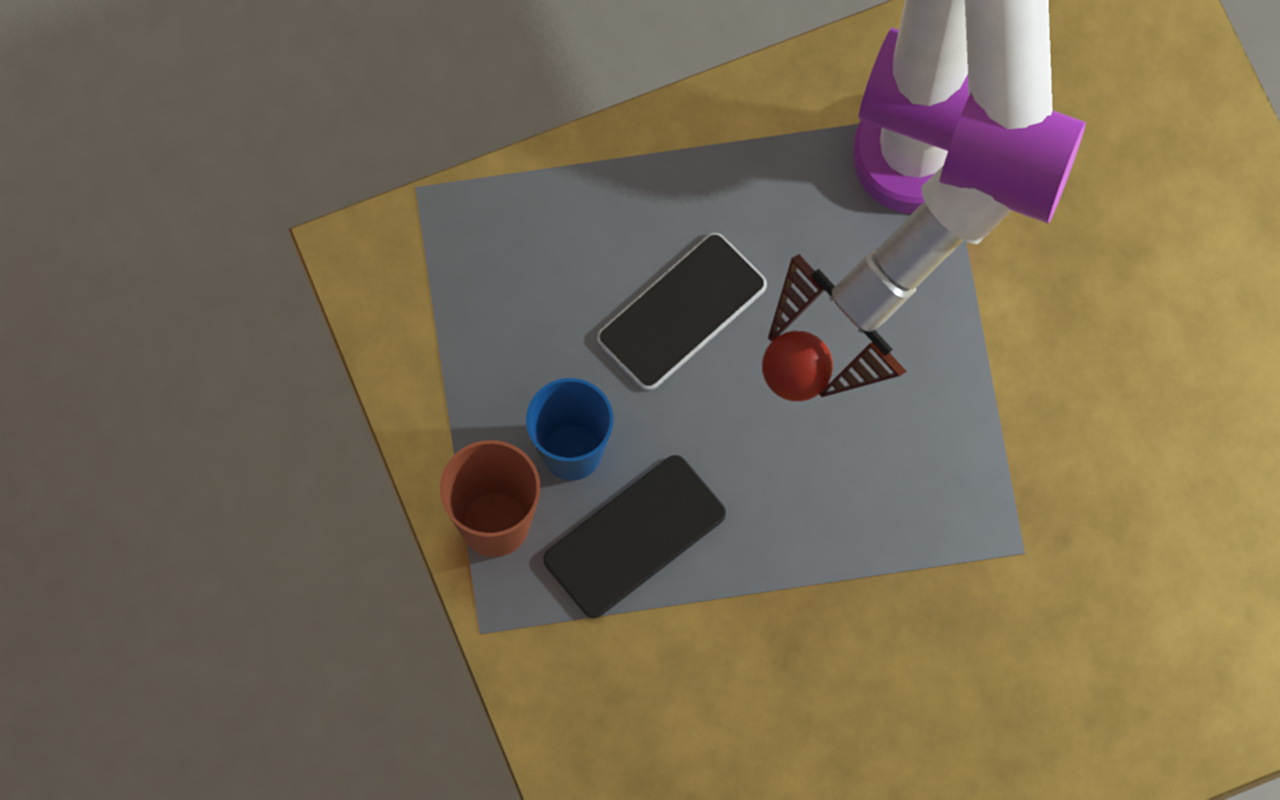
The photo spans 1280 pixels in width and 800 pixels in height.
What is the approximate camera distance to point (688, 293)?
3658 millimetres

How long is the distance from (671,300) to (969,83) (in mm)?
533

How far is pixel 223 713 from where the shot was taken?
4320mm

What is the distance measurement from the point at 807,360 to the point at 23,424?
1.366 m

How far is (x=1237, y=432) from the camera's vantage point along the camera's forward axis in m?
3.625

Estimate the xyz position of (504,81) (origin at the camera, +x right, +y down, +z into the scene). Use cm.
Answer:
(-14.7, -34.6, 454.0)

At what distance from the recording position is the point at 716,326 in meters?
3.648

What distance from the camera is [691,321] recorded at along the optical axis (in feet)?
11.974

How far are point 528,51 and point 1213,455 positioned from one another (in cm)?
119.8

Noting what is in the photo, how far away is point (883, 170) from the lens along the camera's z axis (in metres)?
3.665

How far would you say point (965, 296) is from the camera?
3.665m

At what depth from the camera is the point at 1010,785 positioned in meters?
3.528

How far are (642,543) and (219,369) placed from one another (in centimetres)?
97.5

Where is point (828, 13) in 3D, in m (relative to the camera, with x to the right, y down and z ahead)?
(0.206, -0.422, 4.564)

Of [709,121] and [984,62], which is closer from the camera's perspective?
[984,62]

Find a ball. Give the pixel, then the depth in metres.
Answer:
(797, 366), 3.302 metres

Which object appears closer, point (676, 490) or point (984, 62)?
point (984, 62)
